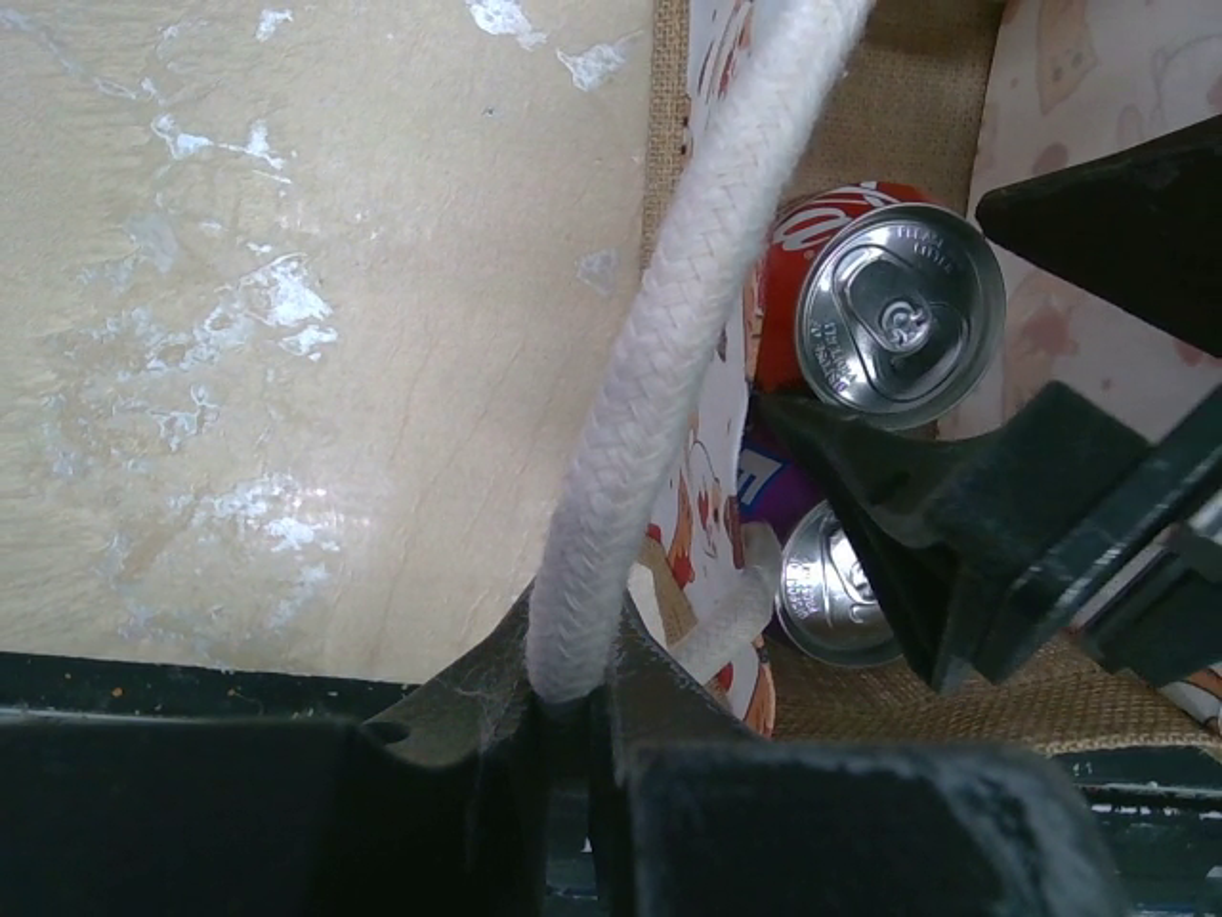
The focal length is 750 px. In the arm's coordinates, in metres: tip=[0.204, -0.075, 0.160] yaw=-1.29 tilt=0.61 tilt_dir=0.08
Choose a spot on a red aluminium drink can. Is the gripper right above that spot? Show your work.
Red aluminium drink can: pixel (881, 291)
Where the gripper would land: (542, 441)
Offset right in the image ~ 0.075 m
Offset up in the image ~ 0.058 m
Image right, in the arm's axes = (cos(yaw), sin(yaw)) = (cos(-1.29), sin(-1.29)) = (0.277, -0.961)
Image up, in the arm's axes = (-sin(yaw), cos(yaw)) = (0.961, 0.277)
Move = offset right * image right + offset up * image up = 0.075 * (0.277, -0.961) + 0.058 * (0.961, 0.277) = (0.077, -0.056) m
Goal = tip + move = (0.204, -0.075) + (0.077, -0.056) = (0.281, -0.131) m
Distance to move = sqrt(0.077**2 + (-0.056)**2) = 0.095 m
Lined up (within 0.02 m)? 0.095 >= 0.02, so no
